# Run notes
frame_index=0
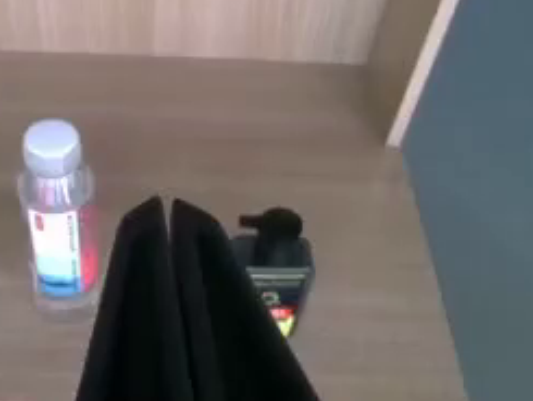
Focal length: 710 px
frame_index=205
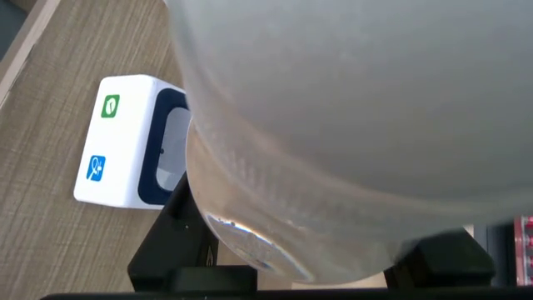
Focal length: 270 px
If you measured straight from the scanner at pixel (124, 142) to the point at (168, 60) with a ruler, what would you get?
0.110 m
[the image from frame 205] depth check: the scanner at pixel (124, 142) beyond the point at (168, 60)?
no
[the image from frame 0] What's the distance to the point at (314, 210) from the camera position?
0.742 m
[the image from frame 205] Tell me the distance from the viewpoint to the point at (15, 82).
0.163 m
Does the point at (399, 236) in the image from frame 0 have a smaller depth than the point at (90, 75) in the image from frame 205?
no
